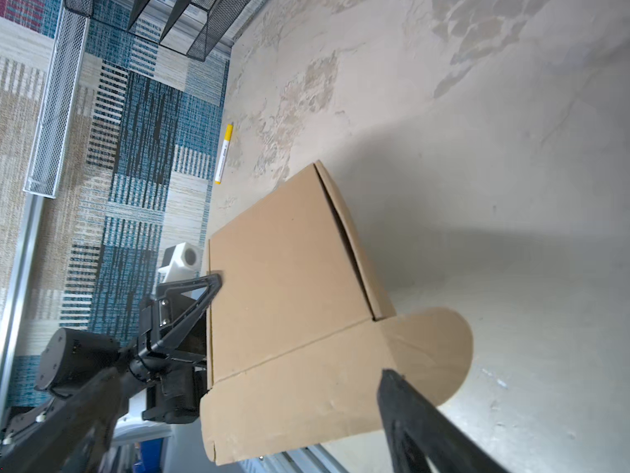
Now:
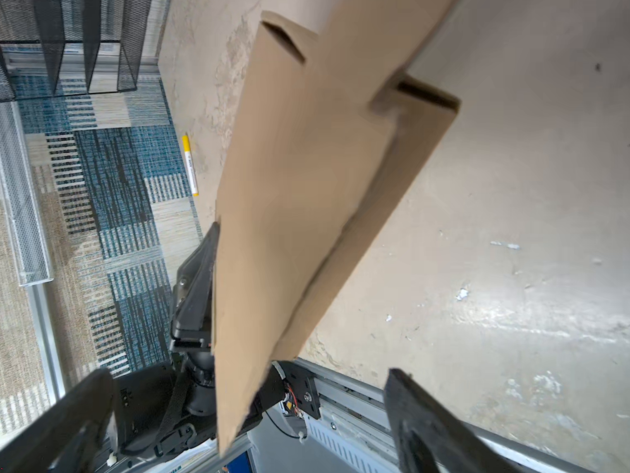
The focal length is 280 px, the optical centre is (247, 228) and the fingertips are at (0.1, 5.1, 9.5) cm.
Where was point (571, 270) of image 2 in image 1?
[544, 430]
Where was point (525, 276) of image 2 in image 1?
[500, 414]
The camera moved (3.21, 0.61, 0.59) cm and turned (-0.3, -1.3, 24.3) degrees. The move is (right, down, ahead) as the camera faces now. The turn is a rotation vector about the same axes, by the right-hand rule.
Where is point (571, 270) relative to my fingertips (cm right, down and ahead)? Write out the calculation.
Match in image 1: (544, 430)
Lens distortion: small, but non-square pixels can throw off triangulation
Depth ≈ 17.1 cm
Right of the camera ≈ 19.9 cm
Down from the camera ≈ 2.4 cm
From the fingertips = (right, down, depth) − fingertips = (19.9, 2.4, 17.1) − (0.1, 5.1, 9.5) = (19.8, -2.7, 7.6) cm
Between the fingers? no
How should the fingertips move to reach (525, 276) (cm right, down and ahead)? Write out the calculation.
Match in image 1: (500, 414)
Lens distortion: small, but non-square pixels can throw off triangulation
Depth ≈ 19.0 cm
Right of the camera ≈ 19.0 cm
Down from the camera ≈ 3.1 cm
From the fingertips = (right, down, depth) − fingertips = (19.0, 3.1, 19.0) − (0.1, 5.1, 9.5) = (18.9, -2.0, 9.5) cm
Between the fingers? no
